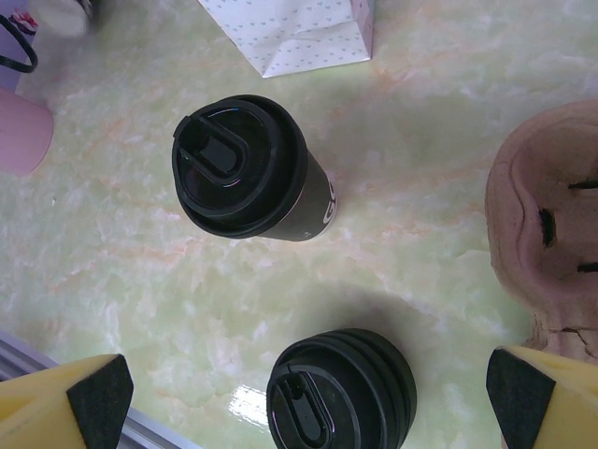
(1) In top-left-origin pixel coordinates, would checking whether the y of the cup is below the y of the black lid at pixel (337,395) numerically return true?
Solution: yes
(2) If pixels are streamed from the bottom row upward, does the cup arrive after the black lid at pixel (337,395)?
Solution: yes
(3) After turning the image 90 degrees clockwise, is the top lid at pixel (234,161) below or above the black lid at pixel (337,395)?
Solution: above
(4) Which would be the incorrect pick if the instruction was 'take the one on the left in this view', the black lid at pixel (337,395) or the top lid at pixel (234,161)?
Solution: the black lid
